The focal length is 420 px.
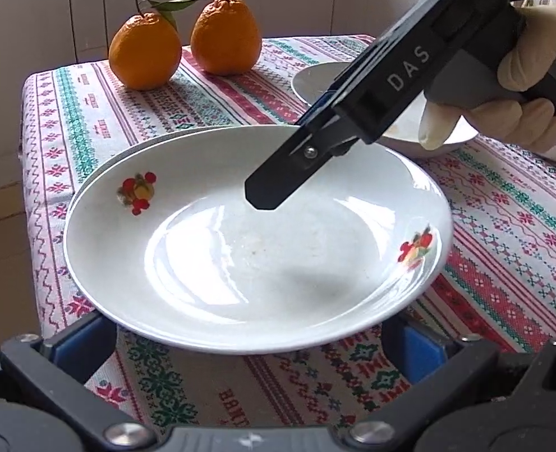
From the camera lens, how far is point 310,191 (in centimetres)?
22.5

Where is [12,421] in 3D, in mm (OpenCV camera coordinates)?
(-44, 33, 54)

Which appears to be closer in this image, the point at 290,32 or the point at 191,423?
the point at 191,423

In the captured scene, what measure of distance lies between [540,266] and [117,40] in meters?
0.425

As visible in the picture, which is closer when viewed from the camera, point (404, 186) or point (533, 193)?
point (404, 186)

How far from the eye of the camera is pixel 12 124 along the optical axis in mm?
905

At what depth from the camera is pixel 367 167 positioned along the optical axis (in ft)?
0.707

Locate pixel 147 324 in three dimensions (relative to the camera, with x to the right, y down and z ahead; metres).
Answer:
(-0.043, 0.033, 0.131)

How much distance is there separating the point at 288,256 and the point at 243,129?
90 millimetres

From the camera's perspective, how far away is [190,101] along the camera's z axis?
391mm

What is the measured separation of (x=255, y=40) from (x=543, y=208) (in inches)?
13.52

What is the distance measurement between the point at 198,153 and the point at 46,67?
91.2 cm

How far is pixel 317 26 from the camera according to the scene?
1281 mm

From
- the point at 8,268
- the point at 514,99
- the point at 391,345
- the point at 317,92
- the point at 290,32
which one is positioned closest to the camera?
the point at 391,345

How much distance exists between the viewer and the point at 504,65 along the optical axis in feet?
0.575

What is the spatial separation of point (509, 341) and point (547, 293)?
0.058 metres

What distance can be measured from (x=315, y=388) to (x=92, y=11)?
1030mm

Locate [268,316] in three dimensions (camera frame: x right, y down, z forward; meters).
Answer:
(-0.004, 0.036, 0.161)

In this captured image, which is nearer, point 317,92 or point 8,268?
point 317,92

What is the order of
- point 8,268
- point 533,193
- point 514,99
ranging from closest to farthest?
1. point 514,99
2. point 533,193
3. point 8,268

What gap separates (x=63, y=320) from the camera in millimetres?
186

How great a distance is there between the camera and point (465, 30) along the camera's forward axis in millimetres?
136

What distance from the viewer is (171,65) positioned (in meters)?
0.403
